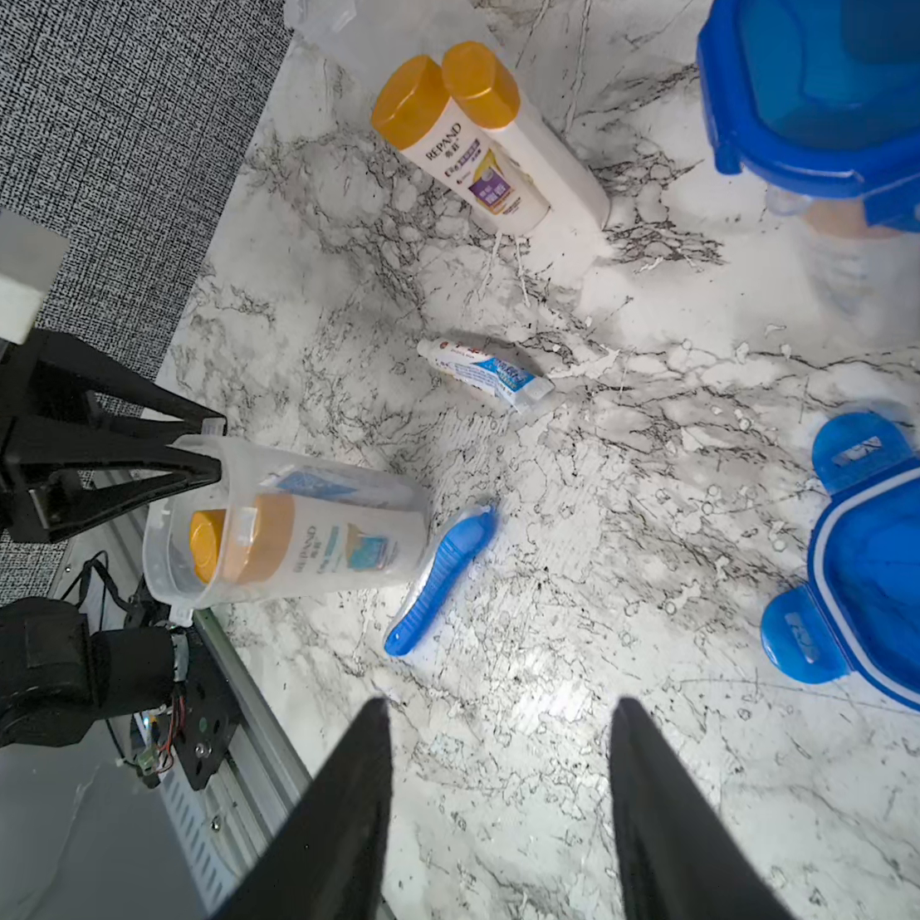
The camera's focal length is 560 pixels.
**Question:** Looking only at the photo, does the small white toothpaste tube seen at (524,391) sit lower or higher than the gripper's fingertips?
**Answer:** higher

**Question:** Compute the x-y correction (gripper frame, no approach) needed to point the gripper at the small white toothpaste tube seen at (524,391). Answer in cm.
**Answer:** right 1.0 centimetres / down 4.3 centimetres

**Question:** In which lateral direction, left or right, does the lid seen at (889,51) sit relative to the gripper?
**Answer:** right

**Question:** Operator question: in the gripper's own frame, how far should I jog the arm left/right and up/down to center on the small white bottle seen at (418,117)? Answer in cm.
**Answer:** left 4.2 centimetres / up 8.8 centimetres

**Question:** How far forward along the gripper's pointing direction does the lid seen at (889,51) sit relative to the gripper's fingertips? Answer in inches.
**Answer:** 3.4 inches

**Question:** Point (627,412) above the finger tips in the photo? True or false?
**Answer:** true

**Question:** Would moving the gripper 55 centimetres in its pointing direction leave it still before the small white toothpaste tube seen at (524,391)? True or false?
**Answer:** false

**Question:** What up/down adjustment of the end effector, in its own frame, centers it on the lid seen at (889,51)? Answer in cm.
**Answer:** up 10.0 centimetres

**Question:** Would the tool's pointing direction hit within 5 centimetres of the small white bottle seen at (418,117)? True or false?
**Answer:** false

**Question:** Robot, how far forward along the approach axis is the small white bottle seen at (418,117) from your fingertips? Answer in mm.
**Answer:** 237 millimetres

